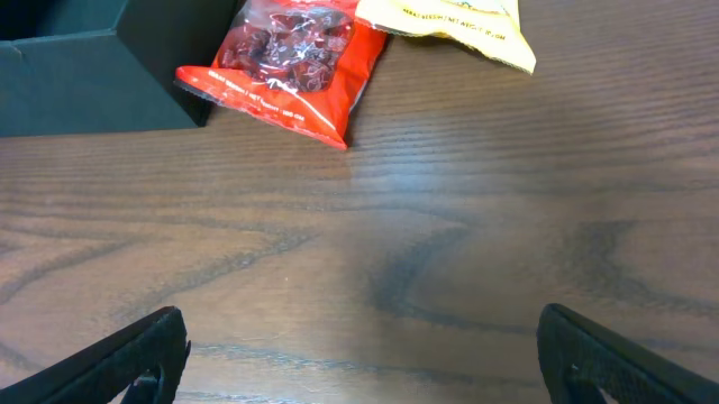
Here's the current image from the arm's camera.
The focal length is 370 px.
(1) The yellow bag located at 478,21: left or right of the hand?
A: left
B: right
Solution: B: right
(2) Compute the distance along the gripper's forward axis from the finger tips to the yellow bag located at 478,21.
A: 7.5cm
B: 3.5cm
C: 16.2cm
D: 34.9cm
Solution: C: 16.2cm
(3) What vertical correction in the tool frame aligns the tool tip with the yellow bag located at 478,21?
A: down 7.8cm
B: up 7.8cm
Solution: B: up 7.8cm
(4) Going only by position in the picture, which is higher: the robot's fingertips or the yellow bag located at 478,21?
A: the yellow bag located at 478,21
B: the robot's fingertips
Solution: A: the yellow bag located at 478,21
